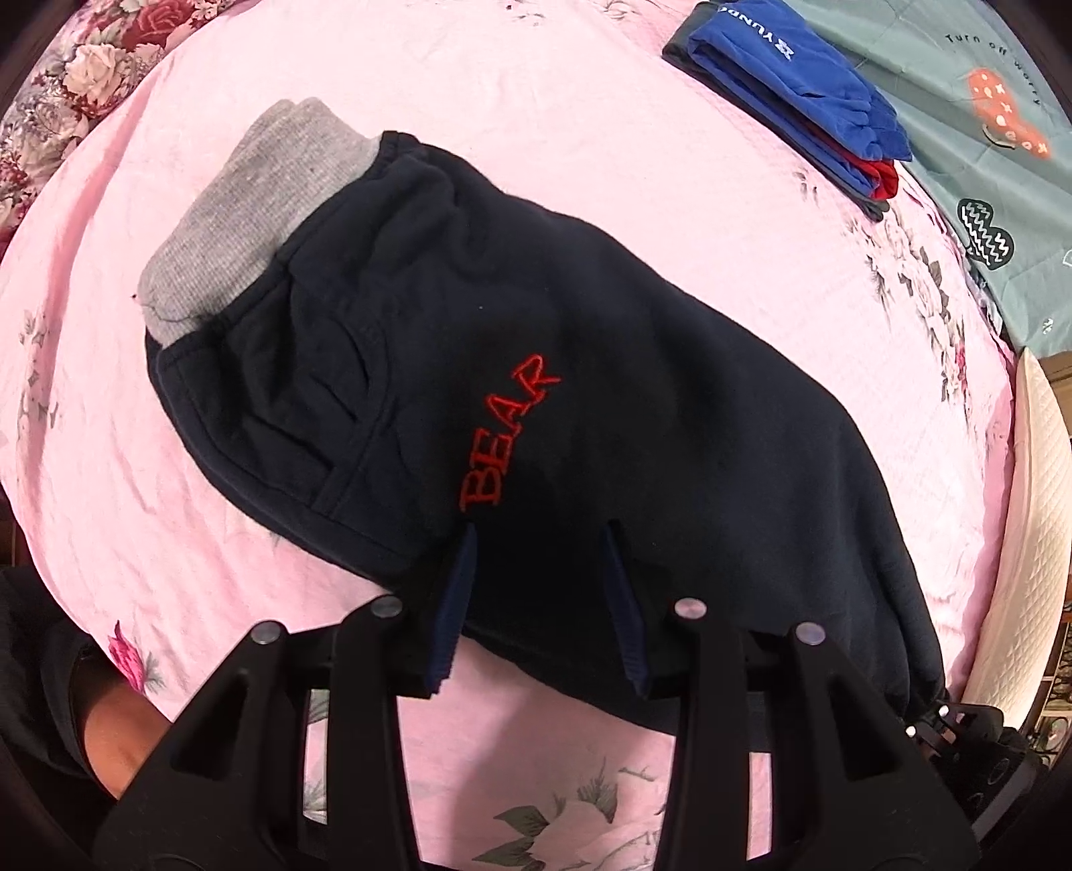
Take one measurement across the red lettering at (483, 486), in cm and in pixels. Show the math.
Physical span ≈ 1.2 cm
Endpoints: (461, 491), (501, 483)
Span in the image = √((501 - 461)² + (491 - 483)²) = 41 px
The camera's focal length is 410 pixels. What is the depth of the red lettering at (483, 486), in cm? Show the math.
Distance = focal length × physical span / span in the image = 410 × 1.2 / 41 = 12.0 cm
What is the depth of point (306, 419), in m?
0.109
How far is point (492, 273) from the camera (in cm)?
12.6
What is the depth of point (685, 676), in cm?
6.2
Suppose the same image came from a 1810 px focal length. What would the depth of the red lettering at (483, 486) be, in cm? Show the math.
Distance = focal length × physical span / span in the image = 1810 × 1.2 / 41 = 53.0 cm
